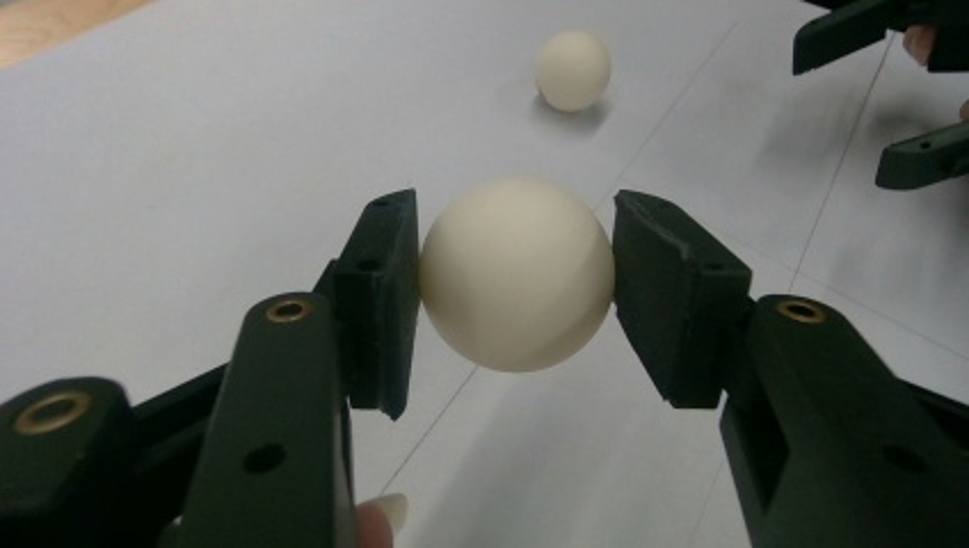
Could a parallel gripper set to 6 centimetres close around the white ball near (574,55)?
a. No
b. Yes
b

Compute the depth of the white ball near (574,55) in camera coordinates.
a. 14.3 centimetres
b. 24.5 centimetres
b

